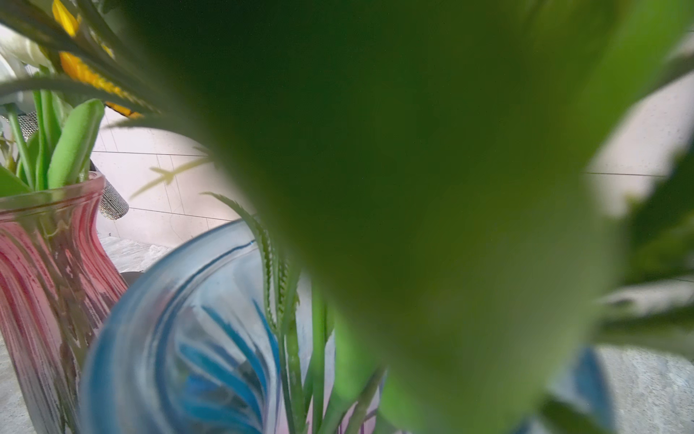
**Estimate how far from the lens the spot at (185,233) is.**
~51.1 centimetres.

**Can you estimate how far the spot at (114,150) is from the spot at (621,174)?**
~84.4 centimetres.

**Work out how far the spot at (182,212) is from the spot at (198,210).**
~4.0 centimetres.

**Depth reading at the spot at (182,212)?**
~49.7 centimetres.

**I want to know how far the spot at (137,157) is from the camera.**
~48.2 centimetres.

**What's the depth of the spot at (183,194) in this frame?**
~48.5 centimetres.

